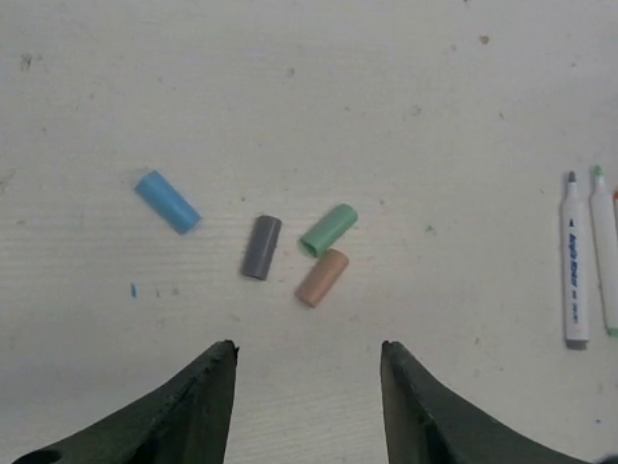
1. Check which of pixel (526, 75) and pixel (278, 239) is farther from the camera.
Pixel (526, 75) is the more distant one.
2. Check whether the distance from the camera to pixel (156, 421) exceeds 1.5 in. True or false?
True.
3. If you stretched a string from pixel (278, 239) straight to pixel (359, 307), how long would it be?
Close to 2.2 in.
